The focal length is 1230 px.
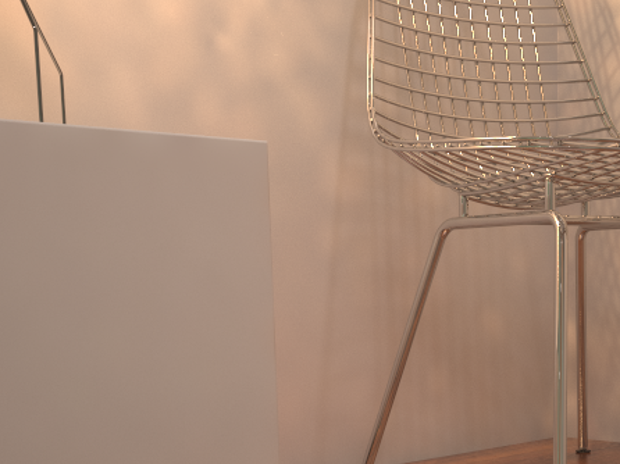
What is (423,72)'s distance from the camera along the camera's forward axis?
190 centimetres

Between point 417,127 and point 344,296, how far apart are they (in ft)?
0.93

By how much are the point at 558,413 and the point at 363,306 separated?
531 mm

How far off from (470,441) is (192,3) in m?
0.85

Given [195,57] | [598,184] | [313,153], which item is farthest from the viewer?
[313,153]

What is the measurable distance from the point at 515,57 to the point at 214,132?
26.4 inches

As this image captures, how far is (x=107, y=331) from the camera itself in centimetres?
113

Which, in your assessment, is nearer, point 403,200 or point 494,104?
point 403,200

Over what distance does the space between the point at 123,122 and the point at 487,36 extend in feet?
2.45

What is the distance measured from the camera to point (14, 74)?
1.60 metres

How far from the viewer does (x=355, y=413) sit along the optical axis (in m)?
1.93

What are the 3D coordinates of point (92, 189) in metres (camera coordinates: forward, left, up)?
(1.13, 0.19, 0.03)

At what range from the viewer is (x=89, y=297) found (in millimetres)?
1124

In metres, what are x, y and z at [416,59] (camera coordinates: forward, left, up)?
(2.05, -0.17, 0.27)

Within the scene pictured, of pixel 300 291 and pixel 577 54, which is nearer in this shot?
pixel 300 291

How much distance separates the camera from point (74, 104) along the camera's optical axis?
1648 millimetres

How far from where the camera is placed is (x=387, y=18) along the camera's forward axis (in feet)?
6.60

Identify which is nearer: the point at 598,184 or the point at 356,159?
the point at 598,184

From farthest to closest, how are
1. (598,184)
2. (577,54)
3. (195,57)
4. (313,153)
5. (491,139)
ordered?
(577,54), (313,153), (195,57), (598,184), (491,139)

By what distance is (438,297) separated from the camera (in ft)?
6.77

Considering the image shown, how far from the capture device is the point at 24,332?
108 centimetres

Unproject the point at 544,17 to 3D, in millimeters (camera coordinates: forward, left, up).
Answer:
(2266, -422, 382)

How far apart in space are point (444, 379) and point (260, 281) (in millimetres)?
883
